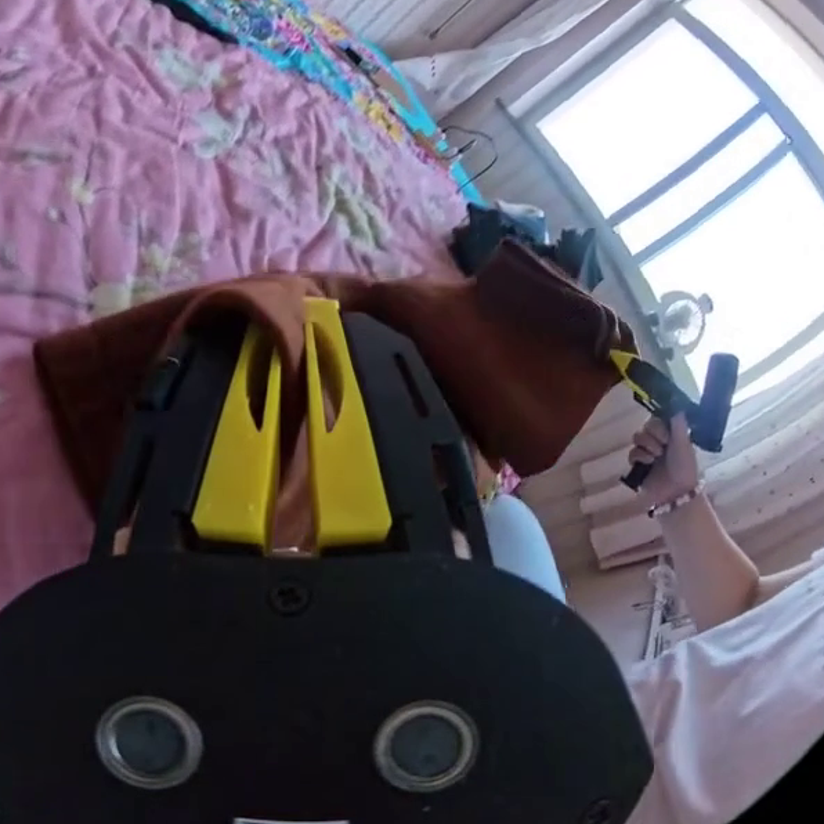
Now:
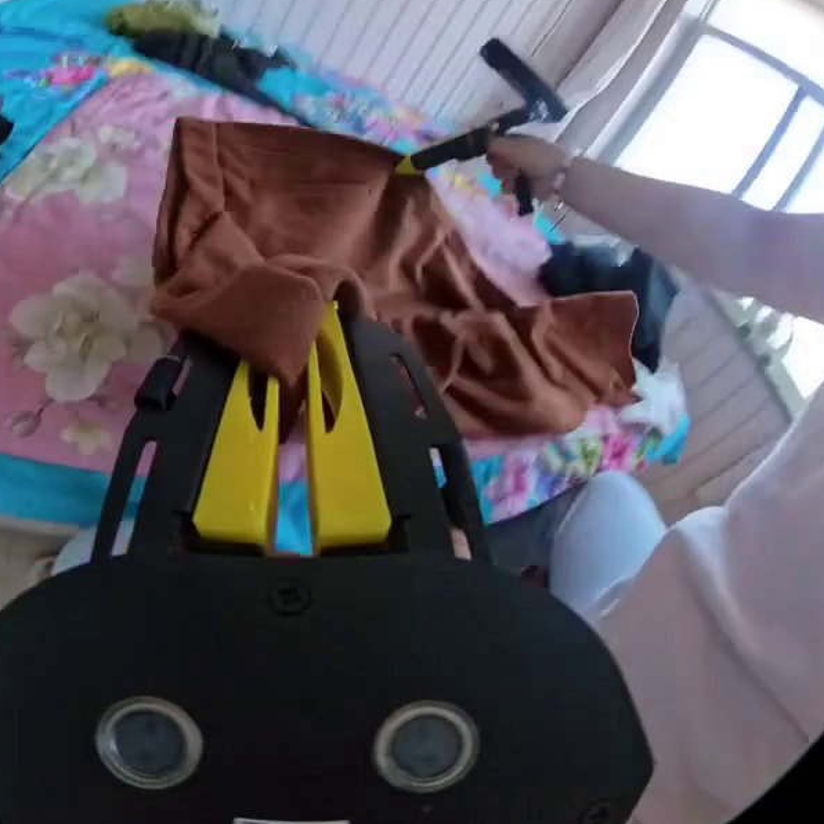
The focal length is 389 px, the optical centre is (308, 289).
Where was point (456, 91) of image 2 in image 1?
[389, 10]
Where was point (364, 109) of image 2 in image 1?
[275, 10]
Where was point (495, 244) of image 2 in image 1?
[407, 196]
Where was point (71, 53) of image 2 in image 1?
out of view
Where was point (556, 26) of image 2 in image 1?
out of view
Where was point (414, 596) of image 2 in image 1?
on the gripper
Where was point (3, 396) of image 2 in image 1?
out of view
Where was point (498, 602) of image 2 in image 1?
on the gripper
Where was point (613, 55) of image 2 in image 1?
[571, 10]
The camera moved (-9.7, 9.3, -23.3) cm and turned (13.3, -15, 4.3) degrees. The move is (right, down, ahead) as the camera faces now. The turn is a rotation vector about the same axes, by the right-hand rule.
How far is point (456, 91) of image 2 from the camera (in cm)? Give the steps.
Match in image 1: (389, 10)
Lens distortion: too large to triangulate
Depth: about 242.4 cm
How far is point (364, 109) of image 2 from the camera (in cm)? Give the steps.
Match in image 1: (275, 10)
Lens distortion: too large to triangulate
Depth: about 168.7 cm
